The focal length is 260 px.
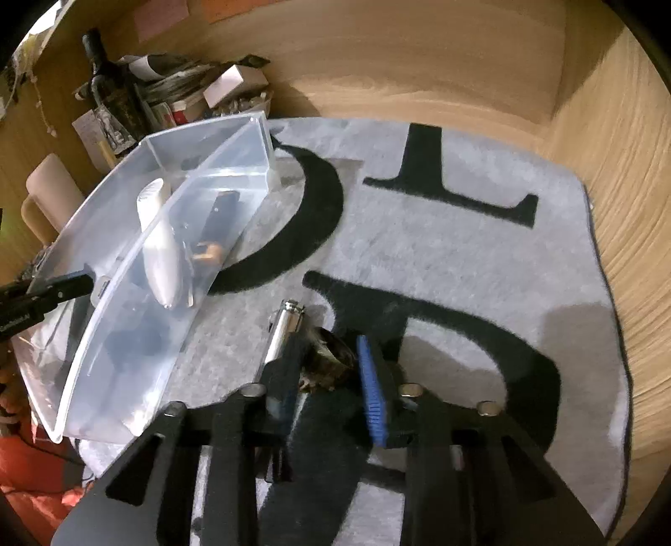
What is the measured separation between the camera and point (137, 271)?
0.340ft

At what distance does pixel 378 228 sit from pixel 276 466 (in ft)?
0.556

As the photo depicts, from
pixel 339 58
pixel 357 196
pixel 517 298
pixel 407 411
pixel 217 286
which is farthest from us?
pixel 339 58

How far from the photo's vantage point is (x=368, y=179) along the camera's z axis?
22.4 centimetres

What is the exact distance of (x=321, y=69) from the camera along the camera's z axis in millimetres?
285

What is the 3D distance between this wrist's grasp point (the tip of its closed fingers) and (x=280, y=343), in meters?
0.028

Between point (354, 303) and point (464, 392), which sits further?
point (354, 303)

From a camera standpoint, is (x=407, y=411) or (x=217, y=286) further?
(x=217, y=286)

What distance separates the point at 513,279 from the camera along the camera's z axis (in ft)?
0.493

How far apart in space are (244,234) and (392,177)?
0.463ft

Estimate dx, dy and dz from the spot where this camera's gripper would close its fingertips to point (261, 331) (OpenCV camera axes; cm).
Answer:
(-4.2, -0.4, 2.2)

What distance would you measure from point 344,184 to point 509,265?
0.508 feet

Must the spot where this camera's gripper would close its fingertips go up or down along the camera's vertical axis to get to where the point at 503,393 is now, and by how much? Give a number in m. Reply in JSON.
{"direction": "down", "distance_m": 0.028}

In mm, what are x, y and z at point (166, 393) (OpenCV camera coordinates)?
(-105, 74, 130)

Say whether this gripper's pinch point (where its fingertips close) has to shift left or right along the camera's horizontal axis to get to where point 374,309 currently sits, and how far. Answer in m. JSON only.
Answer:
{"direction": "right", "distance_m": 0.026}

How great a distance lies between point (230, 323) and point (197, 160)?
0.601 ft

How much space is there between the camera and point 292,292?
165 millimetres

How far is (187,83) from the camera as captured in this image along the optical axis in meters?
0.248

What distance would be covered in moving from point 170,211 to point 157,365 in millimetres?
92

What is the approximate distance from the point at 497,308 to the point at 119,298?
0.214 meters

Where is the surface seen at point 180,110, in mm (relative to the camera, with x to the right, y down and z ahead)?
(-220, -248, 277)

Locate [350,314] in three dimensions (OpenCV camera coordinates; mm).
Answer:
(13, 21, 152)

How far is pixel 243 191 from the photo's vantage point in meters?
0.188

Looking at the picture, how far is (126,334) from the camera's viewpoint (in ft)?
0.327

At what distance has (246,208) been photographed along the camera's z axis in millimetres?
200

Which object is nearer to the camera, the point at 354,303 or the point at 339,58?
the point at 354,303

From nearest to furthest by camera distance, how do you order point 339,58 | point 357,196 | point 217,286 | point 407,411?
point 407,411, point 217,286, point 357,196, point 339,58
